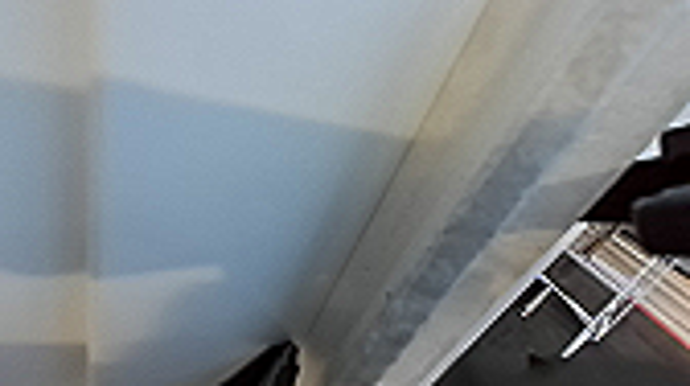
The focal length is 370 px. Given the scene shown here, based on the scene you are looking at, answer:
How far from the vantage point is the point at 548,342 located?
1650mm

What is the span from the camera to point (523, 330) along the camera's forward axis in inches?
65.68

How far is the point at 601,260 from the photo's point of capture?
1702 millimetres

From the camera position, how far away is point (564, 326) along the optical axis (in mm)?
1762
